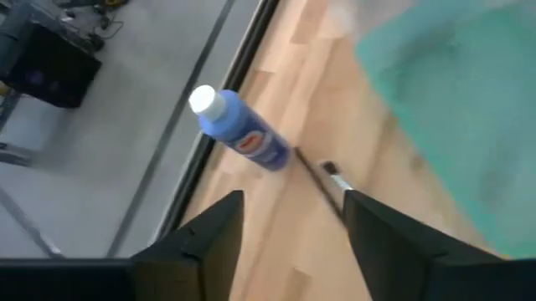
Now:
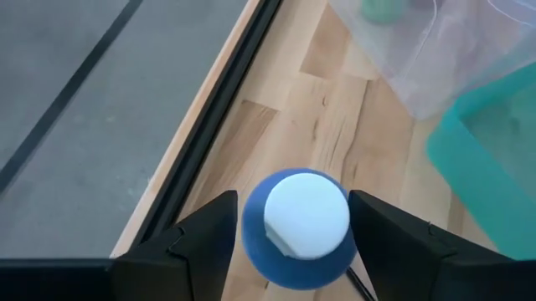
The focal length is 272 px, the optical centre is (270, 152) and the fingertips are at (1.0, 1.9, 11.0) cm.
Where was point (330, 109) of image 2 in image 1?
[306, 66]
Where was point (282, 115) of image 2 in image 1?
[276, 76]
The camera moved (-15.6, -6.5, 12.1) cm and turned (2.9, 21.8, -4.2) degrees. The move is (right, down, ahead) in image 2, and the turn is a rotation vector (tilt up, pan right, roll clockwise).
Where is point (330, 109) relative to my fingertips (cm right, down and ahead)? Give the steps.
Same point in image 1: (306, 66)
Lens distortion: small
Without the rotation = (306, 66) rotated by (-2.9, -21.8, 4.2) degrees = (207, 79)
Parallax in x = 207 - 330 = -123 px
Pixels from centre = 207 - 270 = -63 px
Depth = (focal length * move right - pixels from centre * move ahead) / parallax = (272 * (-15.6) - (-63) * 12.1) / (-123) = (-4243.2 - (-762.3)) / (-123) = -3480.9 / (-123) = 28.3 cm
Right of the camera = (x - centre x) * depth / focal length = (330 - 270) * 28.3 / 272 = 6.2 cm
Down from the camera = (y - centre y) * depth / focal length = (109 - 152) * 28.3 / 272 = -4.5 cm
Offset = (right, down, depth) - fingertips = (6.2, -4.5, 28.3) - (1.0, 1.9, 11.0) = (5.2, -6.4, 17.3) cm
Between the fingers? no
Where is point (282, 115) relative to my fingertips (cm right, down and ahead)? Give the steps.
Same point in image 1: (276, 76)
Lens distortion: small
Without the rotation = (276, 76) rotated by (-2.9, -21.8, 4.2) degrees = (174, 83)
Parallax in x = 174 - 282 = -108 px
Pixels from centre = 174 - 270 = -96 px
Depth = (focal length * move right - pixels from centre * move ahead) / parallax = (272 * (-15.6) - (-96) * 12.1) / (-108) = (-4243.2 - (-1161.6)) / (-108) = -3081.6 / (-108) = 28.5 cm
Right of the camera = (x - centre x) * depth / focal length = (282 - 270) * 28.5 / 272 = 1.3 cm
Down from the camera = (y - centre y) * depth / focal length = (115 - 152) * 28.5 / 272 = -3.9 cm
Offset = (right, down, depth) - fingertips = (1.3, -3.9, 28.5) - (1.0, 1.9, 11.0) = (0.3, -5.8, 17.5) cm
Between the fingers? no
